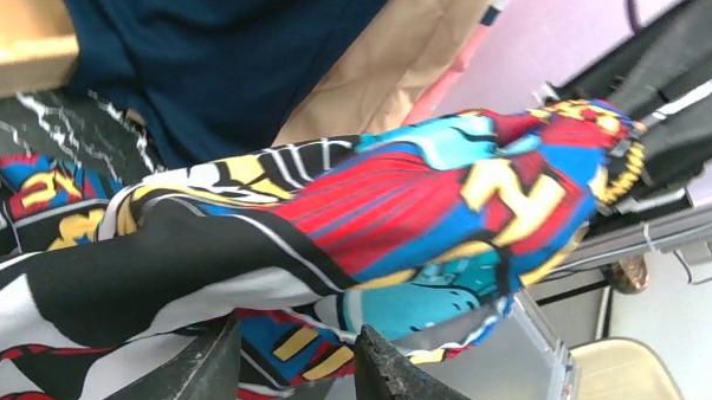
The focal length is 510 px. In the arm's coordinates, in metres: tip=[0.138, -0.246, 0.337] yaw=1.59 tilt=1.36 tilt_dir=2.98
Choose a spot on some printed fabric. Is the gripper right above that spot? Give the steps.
Printed fabric: pixel (388, 230)
Spot straight below the gripper: (259, 332)
Error right in the picture: about -0.010 m, ignoring height (the point only appears right of the landing spot because of the viewpoint)
Error up in the picture: about 0.008 m
Picture right, in the arm's axes = (cos(yaw), sin(yaw)) = (cos(1.59), sin(1.59)) = (-0.019, 1.000)
Picture up, in the arm's axes = (-sin(yaw), cos(yaw)) = (-1.000, -0.019)
Move = error right * picture right + error up * picture up = -0.010 * (-0.019, 1.000) + 0.008 * (-1.000, -0.019) = (-0.008, -0.010) m
New position = tip + move = (0.138, -0.246) + (-0.008, -0.010) = (0.130, -0.256) m
Distance to move = sqrt((-0.008)^2 + (-0.010)^2) = 0.013 m
Lined up (within 0.02 m)? 0.013 < 0.02, so yes
